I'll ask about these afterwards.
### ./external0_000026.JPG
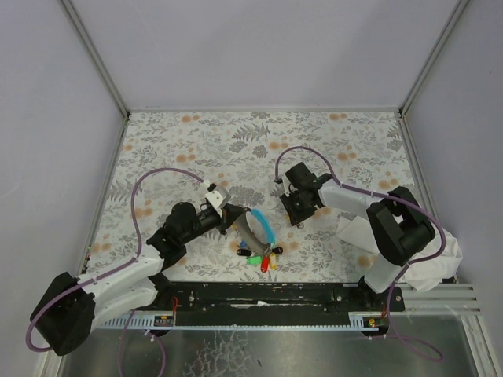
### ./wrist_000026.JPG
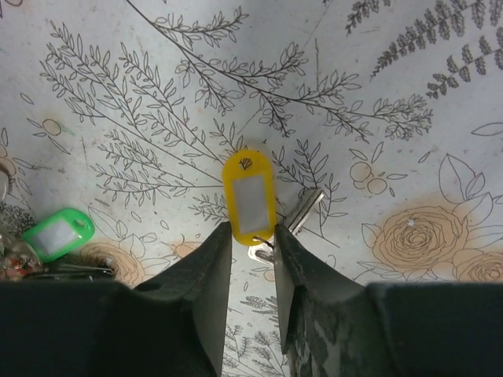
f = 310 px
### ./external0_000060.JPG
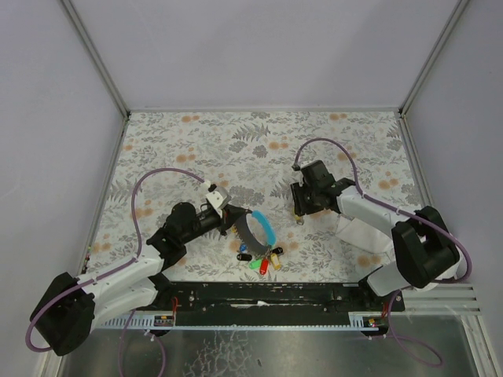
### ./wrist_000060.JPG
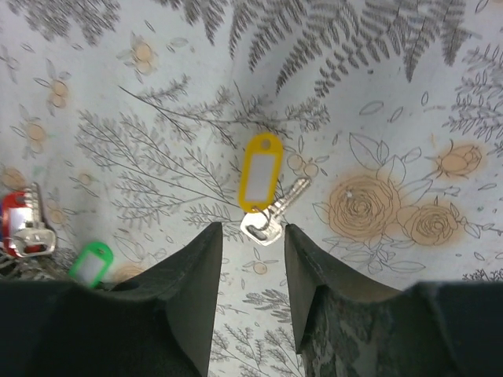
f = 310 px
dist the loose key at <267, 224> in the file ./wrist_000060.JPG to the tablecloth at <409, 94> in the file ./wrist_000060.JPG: 4 in
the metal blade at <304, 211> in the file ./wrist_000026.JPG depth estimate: 6 in
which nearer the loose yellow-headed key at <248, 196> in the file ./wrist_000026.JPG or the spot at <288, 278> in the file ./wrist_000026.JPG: the spot at <288, 278> in the file ./wrist_000026.JPG
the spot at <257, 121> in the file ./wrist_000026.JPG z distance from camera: 5 in
